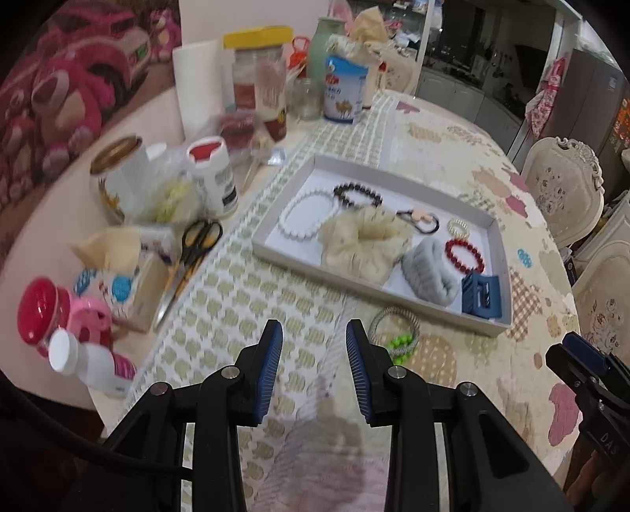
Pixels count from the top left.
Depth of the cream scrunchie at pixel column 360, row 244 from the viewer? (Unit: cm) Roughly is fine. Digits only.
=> 27
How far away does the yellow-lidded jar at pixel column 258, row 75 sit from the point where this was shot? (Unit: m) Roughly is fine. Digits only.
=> 0.33
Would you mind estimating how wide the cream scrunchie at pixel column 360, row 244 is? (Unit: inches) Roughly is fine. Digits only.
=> 4
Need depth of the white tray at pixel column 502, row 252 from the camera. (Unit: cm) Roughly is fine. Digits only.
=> 29
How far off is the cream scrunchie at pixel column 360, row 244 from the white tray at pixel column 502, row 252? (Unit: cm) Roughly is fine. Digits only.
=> 24
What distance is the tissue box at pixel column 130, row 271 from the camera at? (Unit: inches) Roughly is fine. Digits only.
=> 8
